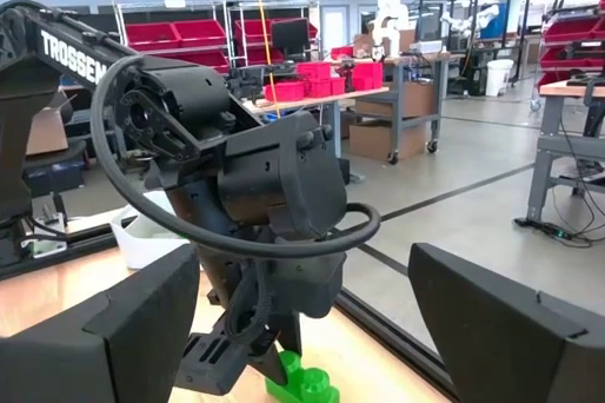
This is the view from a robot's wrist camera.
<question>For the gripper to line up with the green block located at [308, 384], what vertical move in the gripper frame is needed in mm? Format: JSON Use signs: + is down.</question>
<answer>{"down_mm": 211}</answer>
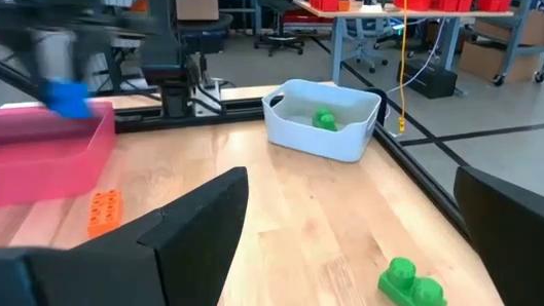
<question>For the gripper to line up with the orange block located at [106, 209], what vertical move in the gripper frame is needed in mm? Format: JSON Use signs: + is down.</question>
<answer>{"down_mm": 190}</answer>
